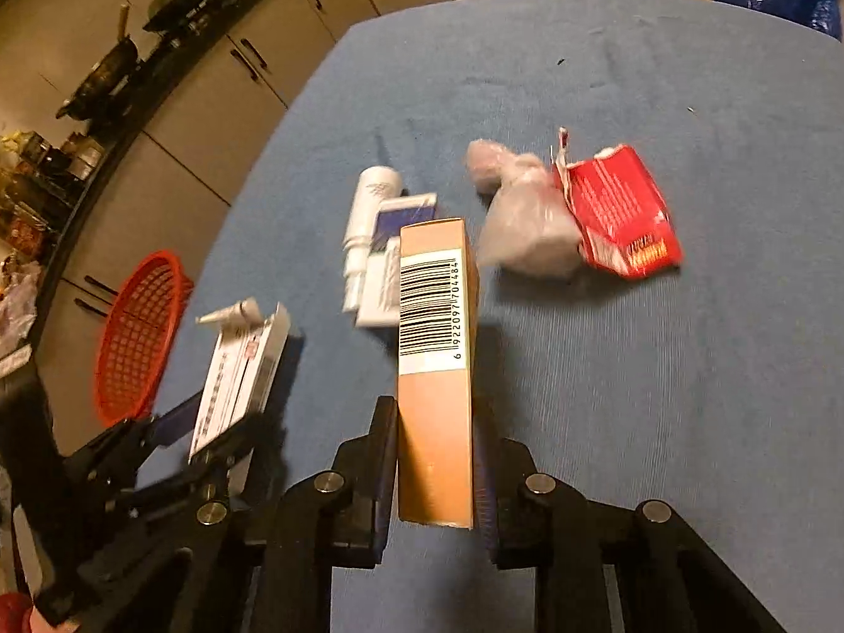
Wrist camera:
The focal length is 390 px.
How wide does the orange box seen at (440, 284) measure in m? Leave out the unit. 0.023
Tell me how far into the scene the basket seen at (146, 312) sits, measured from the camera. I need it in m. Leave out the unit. 0.416
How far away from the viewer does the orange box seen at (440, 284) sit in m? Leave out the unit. 0.128
